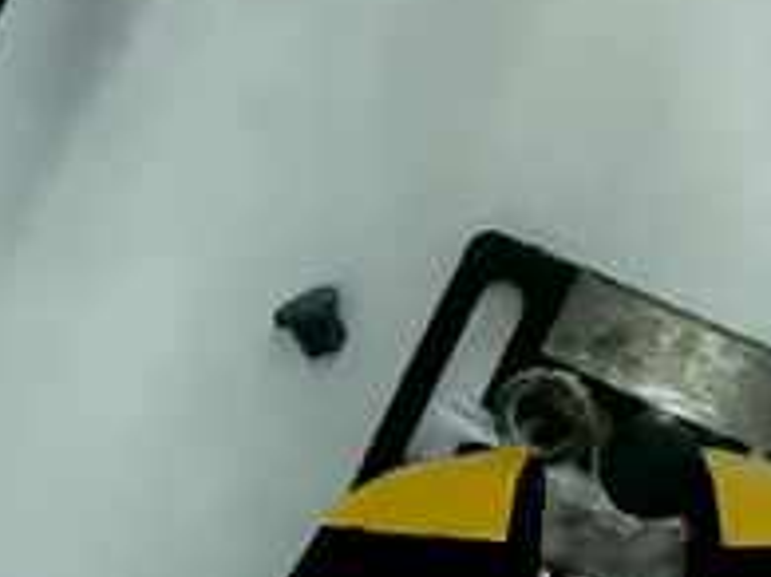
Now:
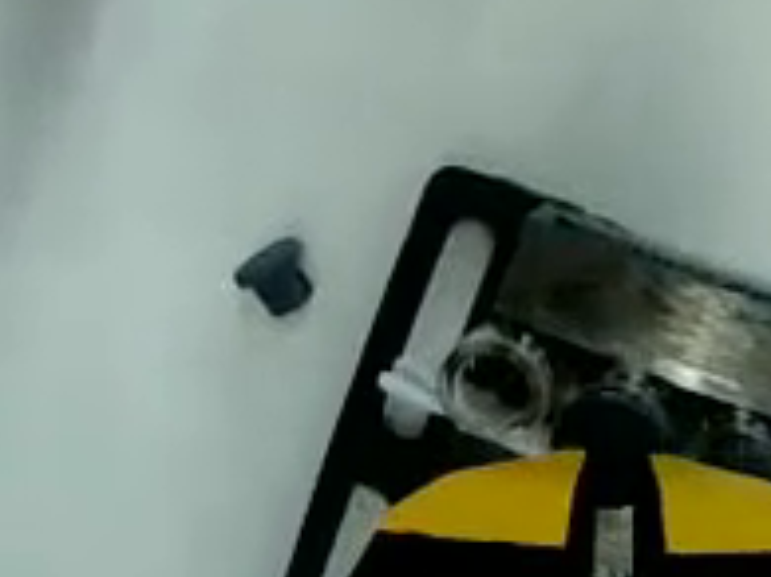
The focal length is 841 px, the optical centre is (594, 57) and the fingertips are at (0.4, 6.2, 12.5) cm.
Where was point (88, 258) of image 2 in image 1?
[115, 285]
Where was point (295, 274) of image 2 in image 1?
[332, 319]
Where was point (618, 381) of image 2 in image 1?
[650, 420]
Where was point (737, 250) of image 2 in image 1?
[747, 317]
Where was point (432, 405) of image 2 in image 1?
[477, 434]
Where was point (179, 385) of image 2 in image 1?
[196, 413]
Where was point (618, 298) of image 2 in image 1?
[652, 348]
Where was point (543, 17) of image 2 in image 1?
[580, 95]
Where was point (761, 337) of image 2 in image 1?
out of view
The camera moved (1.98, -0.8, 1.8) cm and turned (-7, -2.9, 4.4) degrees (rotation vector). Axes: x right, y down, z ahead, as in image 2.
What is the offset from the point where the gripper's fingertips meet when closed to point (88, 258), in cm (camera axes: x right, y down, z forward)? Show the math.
In image 1: (115, 285)
Lens distortion: too large to triangulate
Depth by eye ≈ 20.1 cm
Right of the camera ≈ -14.2 cm
Down from the camera ≈ 5.7 cm
From the fingertips = (right, down, depth) - fingertips = (-14.2, 5.7, 20.1) - (0.4, 6.2, 12.5) = (-14.6, -0.5, 7.6) cm
Would the fingertips close on that exact spot? no
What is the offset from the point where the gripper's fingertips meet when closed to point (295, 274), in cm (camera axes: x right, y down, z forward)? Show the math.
In image 1: (332, 319)
Lens distortion: large, but it mostly cancels out here
With the camera's turn undone = (332, 319) rotated by (7, 2.9, -4.4) degrees = (401, 224)
Shift in x = 401 - 295 = 106 px
Pixels from centre = 401 - 594 = -193 px
Depth = (focal length * move right - pixels from centre * move ahead) / shift = (841 * 1.98 - (-193) * 1.8) / 106 = (1665.18 - (-347.4)) / 106 = 2012.58 / 106 = 19.0 cm
Right of the camera ≈ -7.3 cm
Down from the camera ≈ 5.3 cm
From the fingertips = (right, down, depth) - fingertips = (-7.3, 5.3, 19.0) - (0.4, 6.2, 12.5) = (-7.7, -0.9, 6.5) cm
Would the fingertips close on that exact spot? no
